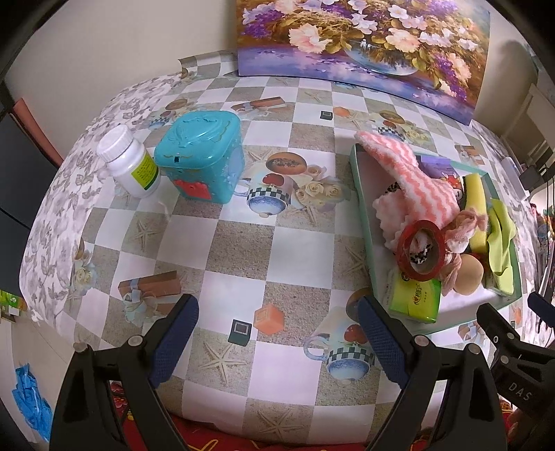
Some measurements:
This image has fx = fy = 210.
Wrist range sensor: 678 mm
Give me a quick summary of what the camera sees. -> A robot gripper's view of a table with a checked, coffee-themed tablecloth, holding a white bottle, a teal container and a bin of mixed items, with a floral picture behind them.
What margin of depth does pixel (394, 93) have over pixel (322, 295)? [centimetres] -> 13.4
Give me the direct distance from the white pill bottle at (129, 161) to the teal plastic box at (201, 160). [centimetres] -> 11.7
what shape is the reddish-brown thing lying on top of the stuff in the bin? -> It's a round ring with an open middle.
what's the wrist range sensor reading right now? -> 678 mm
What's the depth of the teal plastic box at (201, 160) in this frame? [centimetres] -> 17.1
